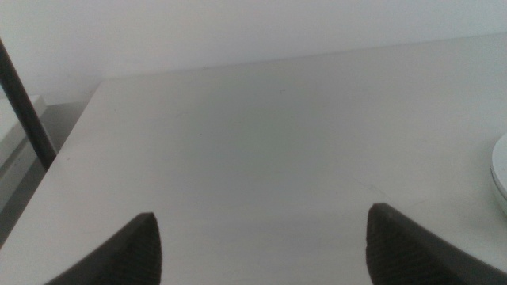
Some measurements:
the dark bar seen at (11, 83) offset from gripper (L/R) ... left 260 millimetres
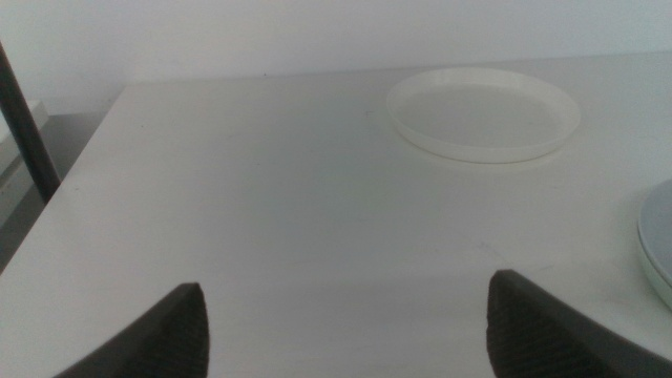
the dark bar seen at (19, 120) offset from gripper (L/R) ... left 256 millimetres
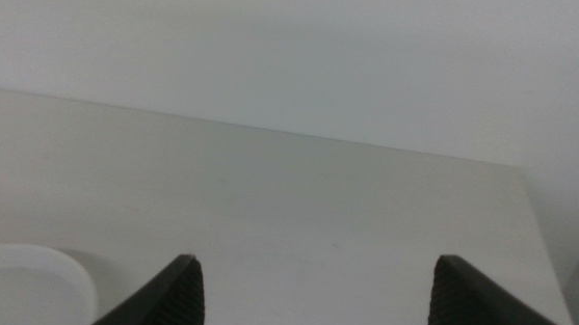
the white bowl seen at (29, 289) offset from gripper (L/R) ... left 241 millimetres
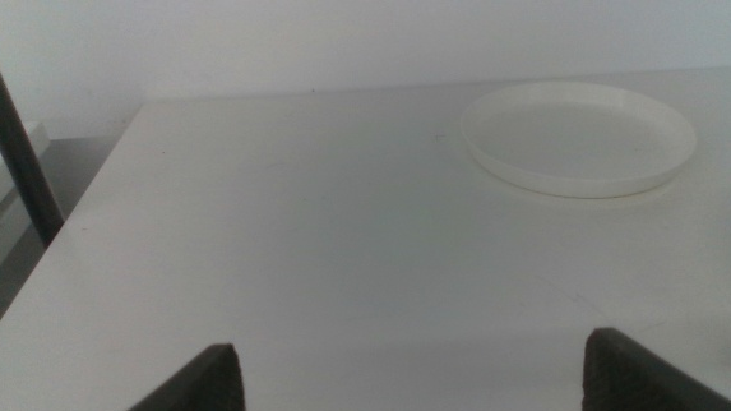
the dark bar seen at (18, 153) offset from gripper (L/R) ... left 255 millimetres
